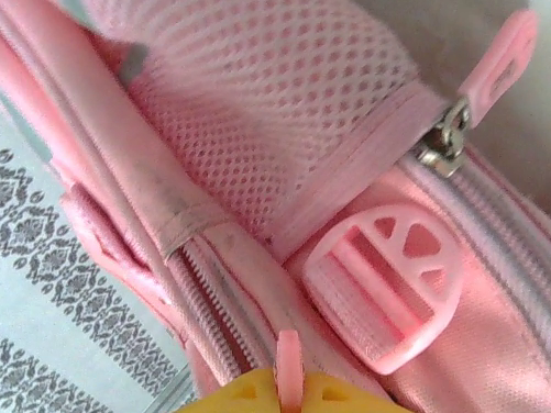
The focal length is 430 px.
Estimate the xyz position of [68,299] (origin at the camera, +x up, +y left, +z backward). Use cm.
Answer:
(-12.1, 26.9, -55.7)

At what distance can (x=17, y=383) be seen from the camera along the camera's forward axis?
551 millimetres

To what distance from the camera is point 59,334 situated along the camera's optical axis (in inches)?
22.58

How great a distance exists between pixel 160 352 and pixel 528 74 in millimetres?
801

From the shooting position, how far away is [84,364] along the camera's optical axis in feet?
2.10

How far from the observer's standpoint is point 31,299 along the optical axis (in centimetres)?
50.9

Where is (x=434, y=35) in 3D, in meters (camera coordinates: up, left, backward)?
(0.046, -0.043, -0.119)

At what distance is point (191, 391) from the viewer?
0.90 m

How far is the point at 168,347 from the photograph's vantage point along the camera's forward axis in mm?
825

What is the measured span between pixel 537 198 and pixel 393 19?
69 mm

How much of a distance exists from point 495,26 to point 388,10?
29 mm

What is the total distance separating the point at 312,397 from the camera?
0.08 metres

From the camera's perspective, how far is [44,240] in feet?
1.59

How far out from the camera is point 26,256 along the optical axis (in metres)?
0.48

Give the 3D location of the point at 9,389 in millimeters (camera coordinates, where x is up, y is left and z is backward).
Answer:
(-236, 344, -545)

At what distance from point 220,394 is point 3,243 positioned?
0.46 metres

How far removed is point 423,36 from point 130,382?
80.3cm

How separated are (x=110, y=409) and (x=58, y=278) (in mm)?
357
